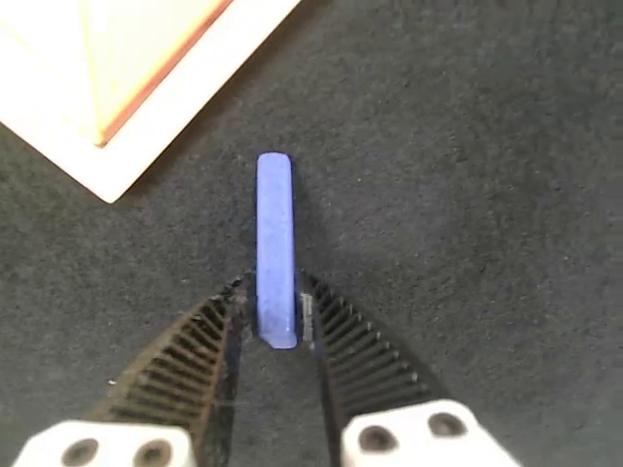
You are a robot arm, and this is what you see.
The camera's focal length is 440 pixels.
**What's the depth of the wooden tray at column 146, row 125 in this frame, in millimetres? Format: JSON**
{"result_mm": 112}

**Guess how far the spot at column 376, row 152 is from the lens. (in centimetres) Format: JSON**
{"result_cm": 12.8}

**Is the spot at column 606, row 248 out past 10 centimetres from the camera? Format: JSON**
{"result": true}

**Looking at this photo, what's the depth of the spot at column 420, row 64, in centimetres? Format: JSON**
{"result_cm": 12.1}

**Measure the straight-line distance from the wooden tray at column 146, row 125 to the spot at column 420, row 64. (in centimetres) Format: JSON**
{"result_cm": 7.4}

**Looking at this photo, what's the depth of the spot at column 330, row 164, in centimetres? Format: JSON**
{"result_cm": 12.7}

